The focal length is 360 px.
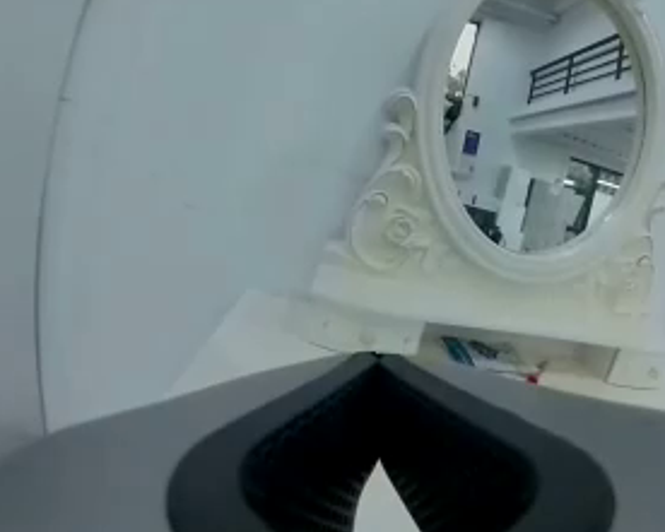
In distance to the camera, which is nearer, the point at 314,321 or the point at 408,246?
the point at 314,321

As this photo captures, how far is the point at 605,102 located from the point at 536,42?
0.671 ft

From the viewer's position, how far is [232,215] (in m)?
0.682

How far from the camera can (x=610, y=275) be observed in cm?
63.2

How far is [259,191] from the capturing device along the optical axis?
66.5 centimetres

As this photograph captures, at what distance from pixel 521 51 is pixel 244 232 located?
2.108ft

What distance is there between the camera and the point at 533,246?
0.662m

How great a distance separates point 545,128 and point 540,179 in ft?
0.339

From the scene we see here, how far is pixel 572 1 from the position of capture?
50.4cm

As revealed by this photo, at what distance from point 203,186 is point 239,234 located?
0.114 m

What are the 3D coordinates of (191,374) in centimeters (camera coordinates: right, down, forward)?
(-16.9, 13.4, 44.0)

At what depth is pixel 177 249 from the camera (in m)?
0.710

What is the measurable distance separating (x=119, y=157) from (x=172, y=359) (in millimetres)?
434

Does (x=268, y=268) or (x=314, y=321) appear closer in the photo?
(x=314, y=321)

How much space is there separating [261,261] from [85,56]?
22.51 inches

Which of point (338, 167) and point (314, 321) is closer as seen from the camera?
point (314, 321)

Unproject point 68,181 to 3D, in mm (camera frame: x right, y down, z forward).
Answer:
(-570, -153, 694)

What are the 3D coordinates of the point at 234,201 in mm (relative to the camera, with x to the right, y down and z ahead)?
(-185, -118, 673)

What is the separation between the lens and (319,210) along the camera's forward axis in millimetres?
666

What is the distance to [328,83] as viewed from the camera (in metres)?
0.598

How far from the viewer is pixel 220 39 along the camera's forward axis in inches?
23.18
